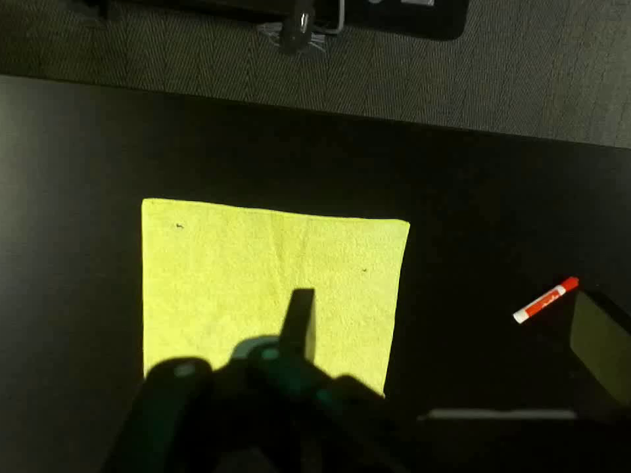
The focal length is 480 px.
**Question:** I'd like to know the distance between the towel at <227, 276> and the red marker at <545, 300>.
(A) 50.6 cm
(B) 35.7 cm
(C) 17.8 cm
(D) 25.2 cm
**Answer:** (A)

**Question:** I need the actual distance from the spot at <487, 70> to the spot at <69, 144>, not the on-screen one.
(A) 117.8 cm
(B) 28.9 cm
(C) 58.3 cm
(D) 14.3 cm
**Answer:** (A)

**Question:** Quick one: depth of the red marker at <545, 300>?
(A) 76.1 cm
(B) 108.2 cm
**Answer:** (A)

**Question:** How much more remote from the camera is the spot at <272, 334> than the spot at <24, 116>?
(A) 12.9 cm
(B) 2.6 cm
(C) 4.4 cm
(D) 7.5 cm
**Answer:** (A)

**Question:** the depth at the towel at <227, 276>?
(A) 67.8 cm
(B) 39.9 cm
**Answer:** (A)

